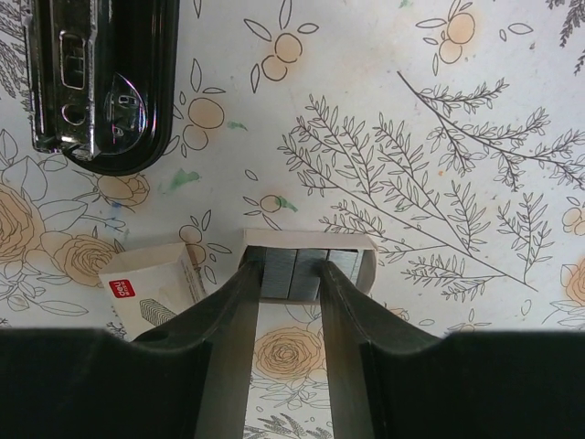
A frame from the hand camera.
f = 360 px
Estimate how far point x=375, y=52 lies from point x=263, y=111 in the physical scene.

1.7 inches.

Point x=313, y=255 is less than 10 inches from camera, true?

Yes.

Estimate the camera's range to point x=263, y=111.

5.2 inches.

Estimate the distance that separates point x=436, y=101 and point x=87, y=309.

6.9 inches.

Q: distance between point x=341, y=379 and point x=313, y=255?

3.0 inches.

